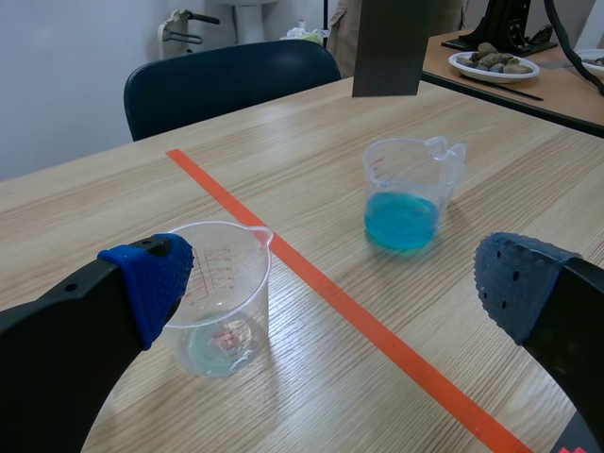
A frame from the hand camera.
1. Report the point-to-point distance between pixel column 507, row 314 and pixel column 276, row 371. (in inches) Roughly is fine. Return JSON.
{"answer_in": 9}
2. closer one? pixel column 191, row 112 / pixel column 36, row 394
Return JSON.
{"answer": "pixel column 36, row 394"}
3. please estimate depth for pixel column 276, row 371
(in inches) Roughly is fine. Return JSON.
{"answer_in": 11}
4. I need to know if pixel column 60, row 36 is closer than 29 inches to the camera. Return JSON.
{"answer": false}
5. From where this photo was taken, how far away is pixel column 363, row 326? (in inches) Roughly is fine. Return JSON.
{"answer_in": 12}
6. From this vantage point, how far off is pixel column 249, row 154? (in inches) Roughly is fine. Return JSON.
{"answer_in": 21}
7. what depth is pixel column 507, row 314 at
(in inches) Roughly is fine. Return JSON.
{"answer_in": 4}
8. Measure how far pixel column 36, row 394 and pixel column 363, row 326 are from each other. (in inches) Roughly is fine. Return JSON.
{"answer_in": 10}
